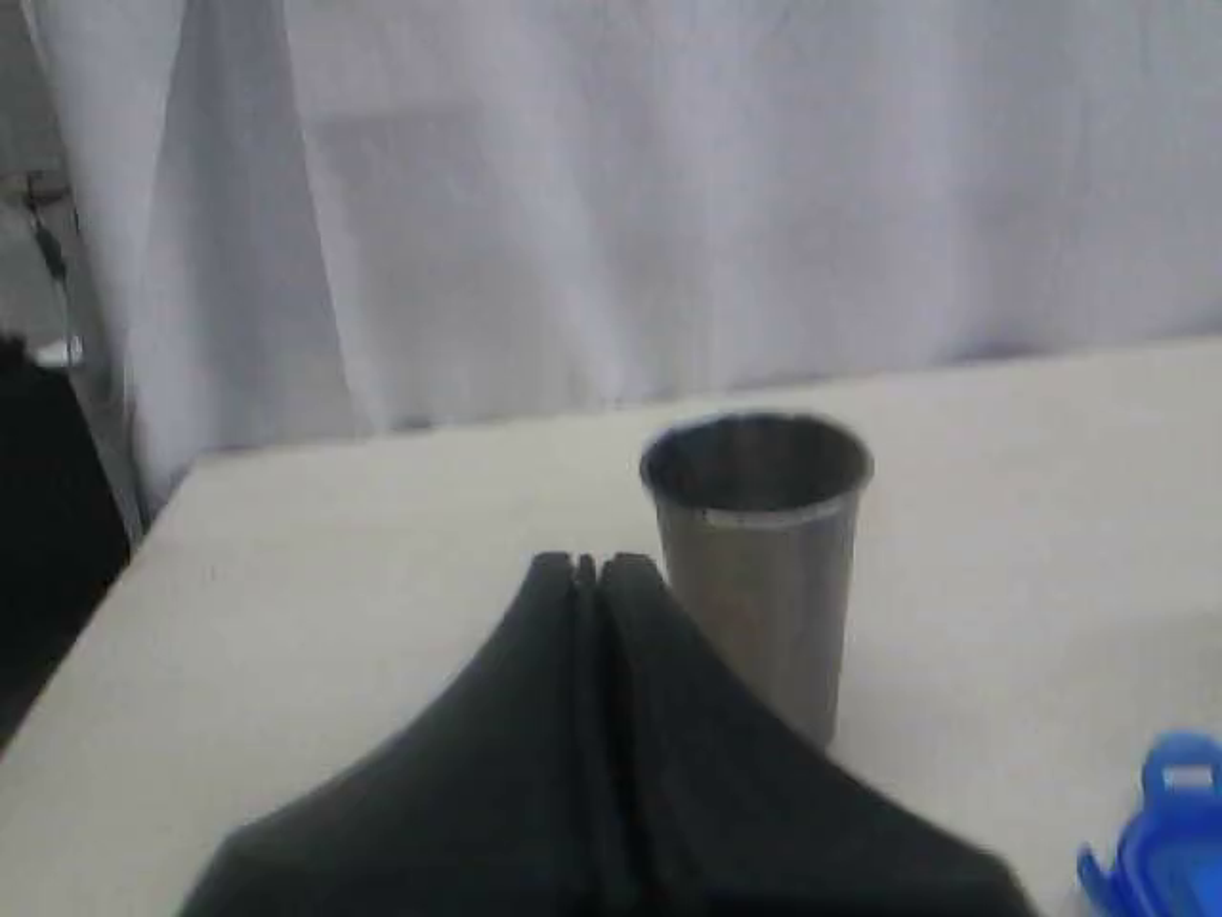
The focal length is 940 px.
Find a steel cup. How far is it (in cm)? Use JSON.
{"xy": [764, 545], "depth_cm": 33.5}
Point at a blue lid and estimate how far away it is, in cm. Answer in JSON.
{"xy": [1159, 843], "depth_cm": 32.7}
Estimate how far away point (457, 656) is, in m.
0.47
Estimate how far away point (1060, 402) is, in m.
0.65
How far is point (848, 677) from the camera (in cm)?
42.5
